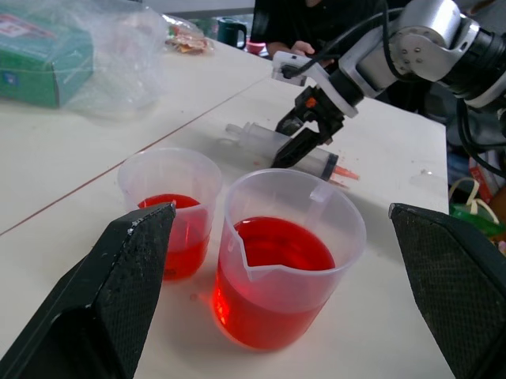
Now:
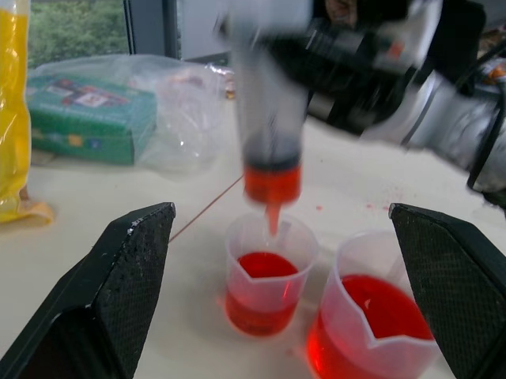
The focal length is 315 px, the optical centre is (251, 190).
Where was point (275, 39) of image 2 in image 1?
out of view
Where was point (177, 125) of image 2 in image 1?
[115, 70]
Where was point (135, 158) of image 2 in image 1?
[61, 100]
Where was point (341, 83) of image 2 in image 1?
moved
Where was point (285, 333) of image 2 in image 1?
[195, 280]
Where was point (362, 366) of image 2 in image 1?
[258, 307]
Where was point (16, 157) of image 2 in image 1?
out of view
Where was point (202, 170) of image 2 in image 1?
[137, 118]
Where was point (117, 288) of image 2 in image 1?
on the gripper
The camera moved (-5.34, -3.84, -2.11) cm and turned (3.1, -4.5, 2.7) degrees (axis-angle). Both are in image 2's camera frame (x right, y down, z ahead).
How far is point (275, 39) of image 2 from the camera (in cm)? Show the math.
Same point in image 1: out of view, so can't triangulate
Depth by eye ≈ 14.2 cm
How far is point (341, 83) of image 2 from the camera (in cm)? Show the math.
Same point in image 1: it moved, so can't triangulate
Depth by eye ≈ 15.4 cm
